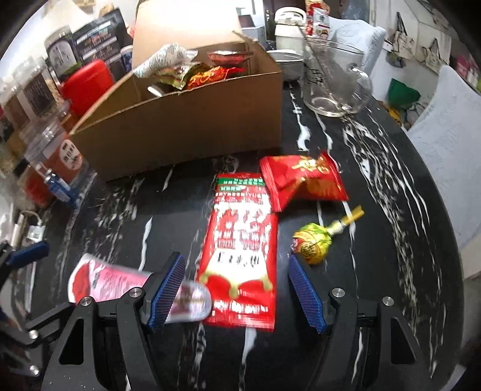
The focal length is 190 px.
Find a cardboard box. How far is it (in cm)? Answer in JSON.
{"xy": [131, 132], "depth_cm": 14.9}
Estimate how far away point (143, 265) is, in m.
0.142
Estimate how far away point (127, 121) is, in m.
0.137
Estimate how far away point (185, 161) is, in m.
0.198
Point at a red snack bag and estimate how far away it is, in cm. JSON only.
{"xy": [237, 261], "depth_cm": 12.7}
